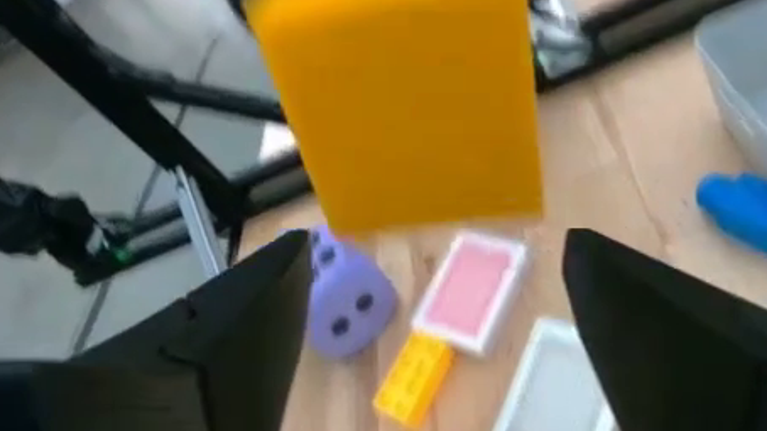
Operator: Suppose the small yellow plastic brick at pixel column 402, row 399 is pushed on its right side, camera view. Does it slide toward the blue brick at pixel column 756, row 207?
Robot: no
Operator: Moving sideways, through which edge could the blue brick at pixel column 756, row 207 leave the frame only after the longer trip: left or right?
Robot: left
